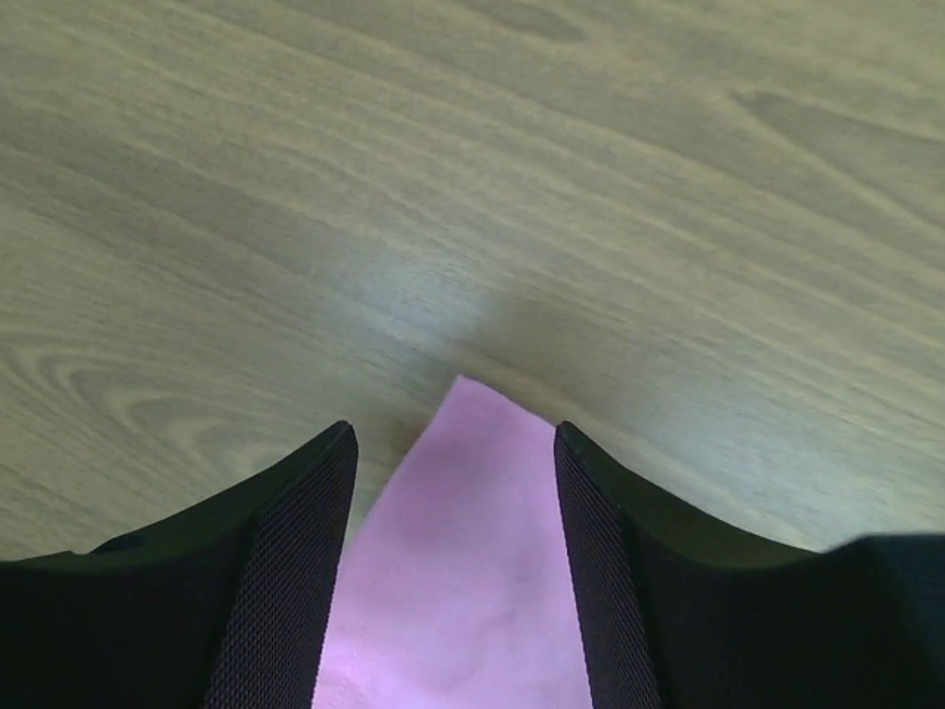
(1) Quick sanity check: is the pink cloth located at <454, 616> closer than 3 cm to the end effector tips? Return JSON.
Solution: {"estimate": false}
